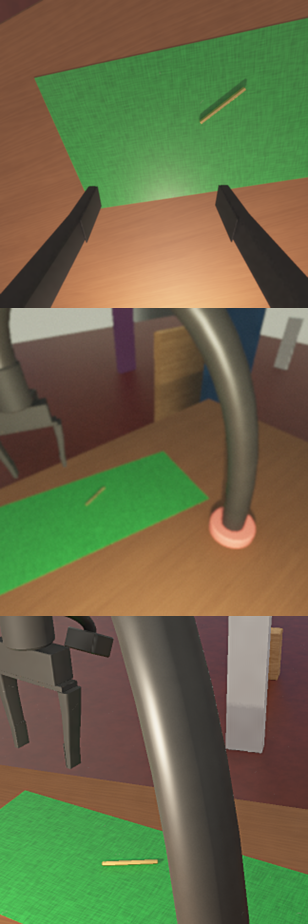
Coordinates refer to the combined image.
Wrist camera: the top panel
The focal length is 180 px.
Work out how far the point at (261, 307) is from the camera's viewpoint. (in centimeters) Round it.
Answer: 44 cm
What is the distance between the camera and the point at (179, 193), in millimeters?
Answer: 288 mm
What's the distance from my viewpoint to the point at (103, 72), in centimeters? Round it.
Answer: 21 cm
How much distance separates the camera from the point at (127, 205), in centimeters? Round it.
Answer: 30 cm
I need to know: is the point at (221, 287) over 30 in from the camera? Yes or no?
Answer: No
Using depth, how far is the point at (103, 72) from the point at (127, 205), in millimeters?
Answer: 207 mm
